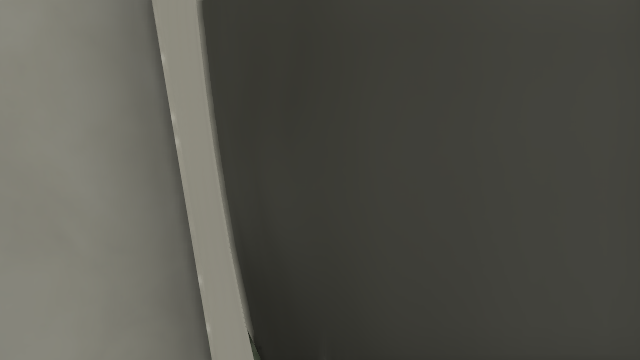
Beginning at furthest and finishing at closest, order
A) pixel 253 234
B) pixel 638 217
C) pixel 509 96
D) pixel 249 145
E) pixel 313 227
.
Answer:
pixel 253 234
pixel 249 145
pixel 313 227
pixel 509 96
pixel 638 217

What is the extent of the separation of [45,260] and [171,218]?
323 mm

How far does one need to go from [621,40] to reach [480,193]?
0.069 metres

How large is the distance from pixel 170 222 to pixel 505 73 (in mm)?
993

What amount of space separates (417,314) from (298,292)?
9.58 inches

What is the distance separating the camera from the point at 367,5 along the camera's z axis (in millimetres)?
181

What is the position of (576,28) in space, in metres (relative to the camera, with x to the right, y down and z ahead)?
(0.084, -0.050, 0.093)

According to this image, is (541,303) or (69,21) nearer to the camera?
(541,303)

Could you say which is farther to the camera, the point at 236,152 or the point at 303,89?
the point at 236,152

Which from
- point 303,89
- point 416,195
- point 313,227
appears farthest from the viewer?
point 313,227

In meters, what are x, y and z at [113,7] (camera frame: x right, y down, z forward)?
(-0.627, -0.524, 0.862)

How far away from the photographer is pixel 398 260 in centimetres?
19.1

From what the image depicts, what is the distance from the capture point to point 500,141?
120 millimetres

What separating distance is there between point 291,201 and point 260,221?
0.645 feet

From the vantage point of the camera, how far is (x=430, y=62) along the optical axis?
14.5cm

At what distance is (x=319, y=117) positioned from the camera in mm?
263

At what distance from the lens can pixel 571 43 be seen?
9.5 cm

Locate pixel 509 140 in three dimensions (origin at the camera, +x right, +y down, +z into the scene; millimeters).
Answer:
(78, -16, 117)

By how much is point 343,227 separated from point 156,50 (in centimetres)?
96.8

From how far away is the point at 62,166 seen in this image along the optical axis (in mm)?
802

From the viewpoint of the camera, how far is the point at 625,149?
0.087 metres

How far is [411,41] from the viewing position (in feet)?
0.506

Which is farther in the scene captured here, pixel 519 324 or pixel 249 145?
pixel 249 145
